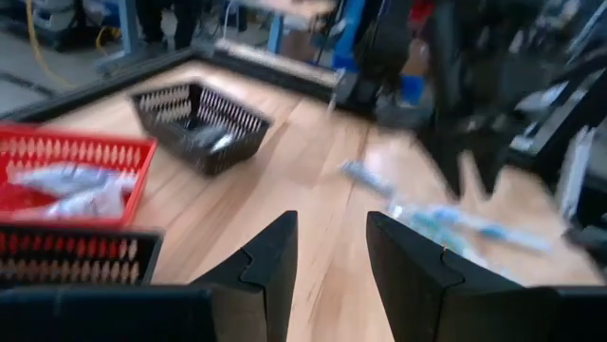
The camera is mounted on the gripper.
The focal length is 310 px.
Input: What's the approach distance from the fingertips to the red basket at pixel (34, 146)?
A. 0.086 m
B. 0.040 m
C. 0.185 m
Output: C. 0.185 m
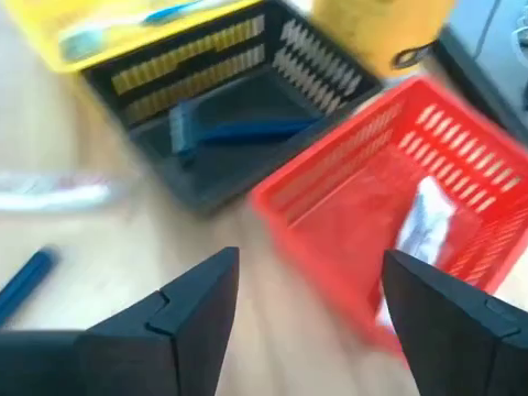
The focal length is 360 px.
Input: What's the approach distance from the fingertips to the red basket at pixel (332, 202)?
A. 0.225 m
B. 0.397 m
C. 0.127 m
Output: C. 0.127 m
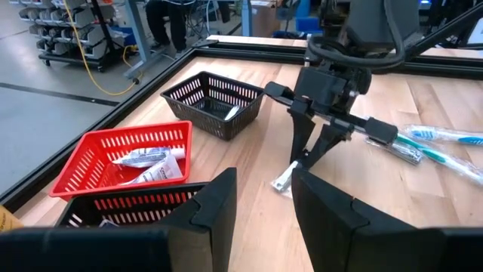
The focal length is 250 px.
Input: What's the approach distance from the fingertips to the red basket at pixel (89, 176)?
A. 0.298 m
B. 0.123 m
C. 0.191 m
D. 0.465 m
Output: C. 0.191 m
